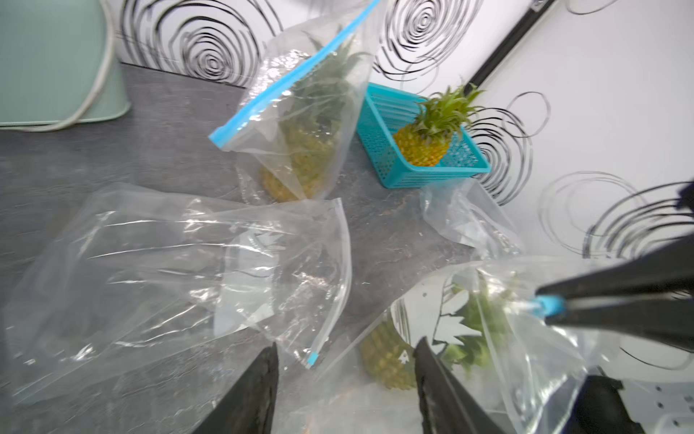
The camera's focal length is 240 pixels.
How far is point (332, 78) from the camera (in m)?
0.25
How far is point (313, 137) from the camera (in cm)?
31.8
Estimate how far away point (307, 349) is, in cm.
33.0
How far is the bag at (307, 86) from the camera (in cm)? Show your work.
Physical size ≈ 12.9 cm
Opposite edges: (264, 59), (358, 118)
Size in pixels = √((358 - 264)² + (118 - 59)²) = 111 px
Depth = focal length × physical size / size in pixels = 240 × 12.9 / 111 = 27.9 cm
